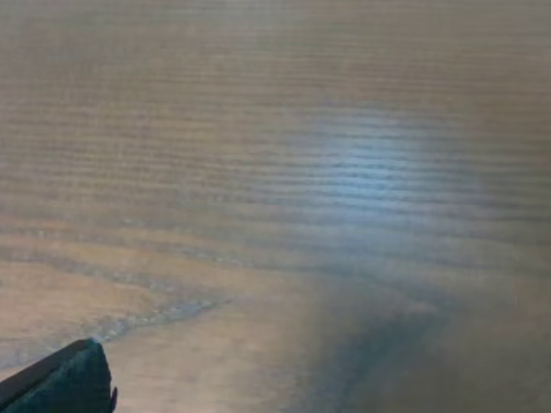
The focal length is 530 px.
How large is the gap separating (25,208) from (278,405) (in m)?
0.134

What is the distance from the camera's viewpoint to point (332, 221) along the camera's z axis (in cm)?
21.2

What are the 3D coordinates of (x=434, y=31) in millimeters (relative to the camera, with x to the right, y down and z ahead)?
(80, -88, 252)

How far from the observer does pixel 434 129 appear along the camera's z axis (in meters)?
0.225

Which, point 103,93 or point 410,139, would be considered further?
point 103,93

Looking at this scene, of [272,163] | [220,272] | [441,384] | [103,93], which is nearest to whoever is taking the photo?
[441,384]

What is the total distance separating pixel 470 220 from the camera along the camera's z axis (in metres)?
0.203

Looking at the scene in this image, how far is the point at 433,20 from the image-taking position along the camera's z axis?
0.256 metres

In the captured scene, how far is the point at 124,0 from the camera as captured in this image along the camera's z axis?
0.949 feet

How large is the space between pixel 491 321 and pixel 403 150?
0.262 ft

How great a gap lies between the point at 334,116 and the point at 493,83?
0.252ft

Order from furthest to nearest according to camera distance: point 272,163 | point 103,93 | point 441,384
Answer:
point 103,93, point 272,163, point 441,384

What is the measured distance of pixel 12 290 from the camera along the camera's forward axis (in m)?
0.218

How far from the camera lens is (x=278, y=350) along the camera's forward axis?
192 millimetres

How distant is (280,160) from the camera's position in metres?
0.229

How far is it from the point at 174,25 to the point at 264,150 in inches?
3.67

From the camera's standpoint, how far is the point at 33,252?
224 mm

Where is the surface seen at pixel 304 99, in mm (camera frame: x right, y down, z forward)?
(14, -49, 242)

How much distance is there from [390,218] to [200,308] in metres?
0.080

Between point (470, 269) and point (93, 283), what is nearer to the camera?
point (470, 269)

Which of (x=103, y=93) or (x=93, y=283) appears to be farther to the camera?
(x=103, y=93)

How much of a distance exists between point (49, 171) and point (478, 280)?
185 millimetres

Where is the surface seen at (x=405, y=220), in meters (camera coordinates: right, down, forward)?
(0.053, 0.006, 0.207)
